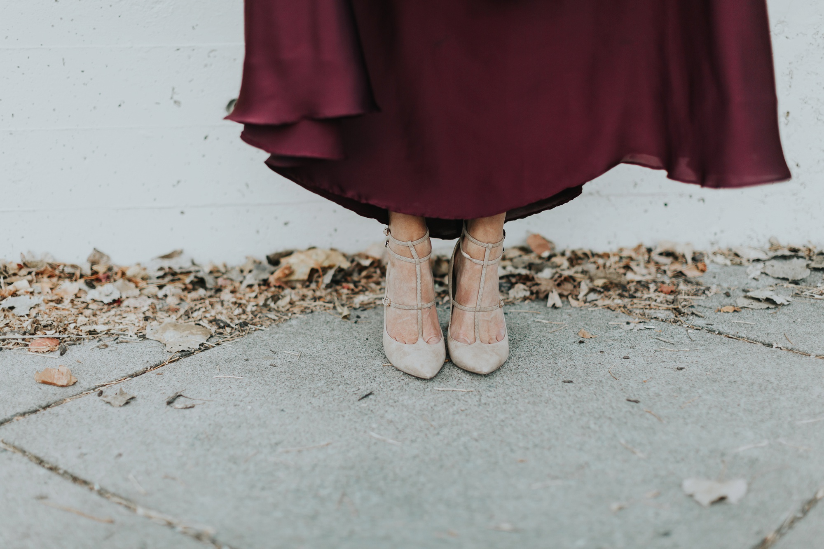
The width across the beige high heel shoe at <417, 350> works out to 0.069 meters.
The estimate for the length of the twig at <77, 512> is 0.067 meters.
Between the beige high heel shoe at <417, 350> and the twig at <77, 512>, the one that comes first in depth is the twig.
